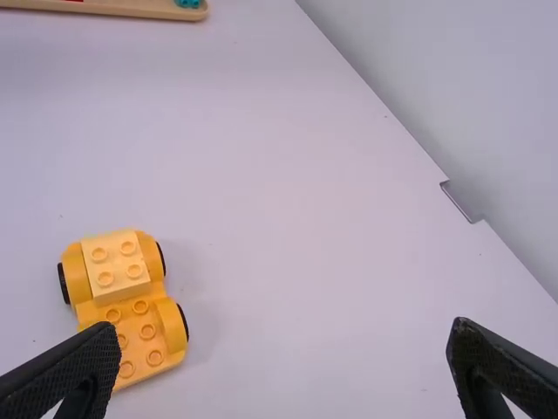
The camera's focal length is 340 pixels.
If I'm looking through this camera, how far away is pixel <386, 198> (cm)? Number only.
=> 38.6
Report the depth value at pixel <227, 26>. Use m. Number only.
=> 0.476
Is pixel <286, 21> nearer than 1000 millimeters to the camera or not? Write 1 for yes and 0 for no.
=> 1
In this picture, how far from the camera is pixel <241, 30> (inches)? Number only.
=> 19.0
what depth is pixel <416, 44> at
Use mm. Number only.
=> 476
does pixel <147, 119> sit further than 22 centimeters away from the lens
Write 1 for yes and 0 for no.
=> 1
